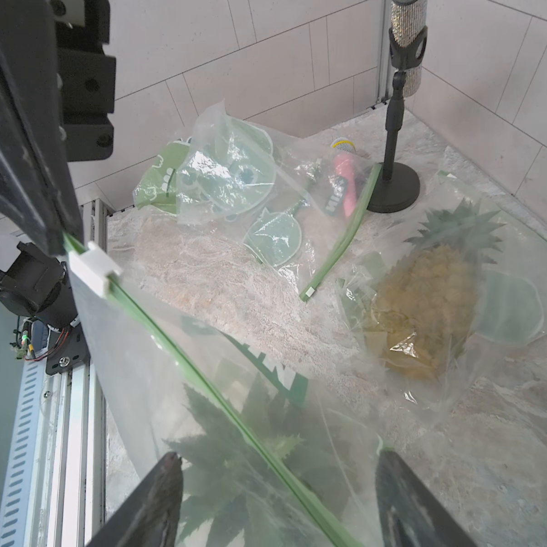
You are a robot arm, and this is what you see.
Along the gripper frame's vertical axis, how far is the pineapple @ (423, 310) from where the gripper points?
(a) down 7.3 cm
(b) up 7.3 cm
a
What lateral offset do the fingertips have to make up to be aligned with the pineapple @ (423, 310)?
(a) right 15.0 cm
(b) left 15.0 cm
a
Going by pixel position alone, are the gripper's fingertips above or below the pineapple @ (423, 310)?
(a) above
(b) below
b
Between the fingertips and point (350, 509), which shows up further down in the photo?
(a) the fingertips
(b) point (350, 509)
b
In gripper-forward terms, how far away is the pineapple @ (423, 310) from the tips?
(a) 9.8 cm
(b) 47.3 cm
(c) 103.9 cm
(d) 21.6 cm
d
